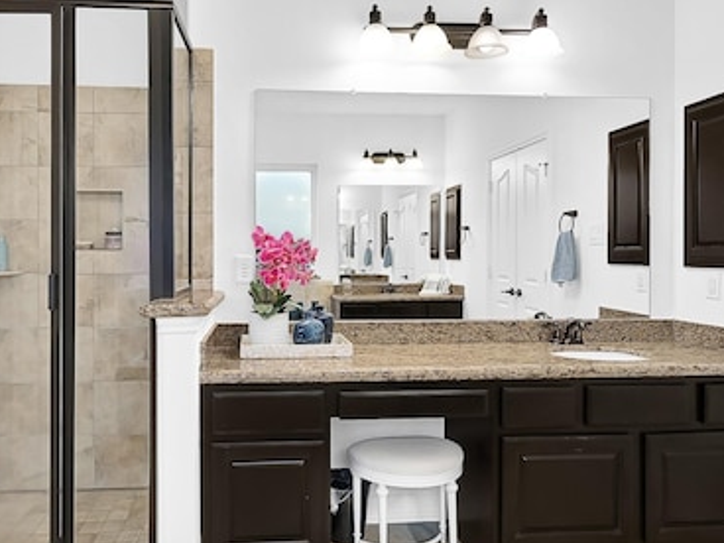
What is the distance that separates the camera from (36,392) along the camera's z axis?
2.53m

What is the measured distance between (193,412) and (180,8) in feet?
7.79

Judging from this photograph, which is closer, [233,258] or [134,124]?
[134,124]

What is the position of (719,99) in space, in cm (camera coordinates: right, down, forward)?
(150, -73, 323)

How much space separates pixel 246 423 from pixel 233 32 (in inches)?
67.4

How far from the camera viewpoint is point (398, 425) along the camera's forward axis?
11.0 ft

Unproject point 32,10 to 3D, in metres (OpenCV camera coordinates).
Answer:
(-1.14, -0.90, 2.43)

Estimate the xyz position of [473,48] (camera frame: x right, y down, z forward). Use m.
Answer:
(0.48, -0.98, 3.24)

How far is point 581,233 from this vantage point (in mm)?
3453

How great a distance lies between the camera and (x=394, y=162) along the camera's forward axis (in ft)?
11.0

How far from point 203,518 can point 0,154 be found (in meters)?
1.48

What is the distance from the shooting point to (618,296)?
11.5 ft

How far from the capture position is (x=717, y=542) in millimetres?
2955

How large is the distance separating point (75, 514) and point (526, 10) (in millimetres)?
2851

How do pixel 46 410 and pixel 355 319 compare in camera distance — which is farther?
pixel 355 319

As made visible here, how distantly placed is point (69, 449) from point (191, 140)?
53.9 inches

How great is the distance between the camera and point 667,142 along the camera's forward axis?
3.52 metres

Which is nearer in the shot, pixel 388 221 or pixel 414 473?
pixel 414 473

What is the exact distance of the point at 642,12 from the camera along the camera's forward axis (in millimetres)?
3493

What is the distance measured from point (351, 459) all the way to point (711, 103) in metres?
2.15

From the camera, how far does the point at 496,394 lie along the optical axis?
2.78m
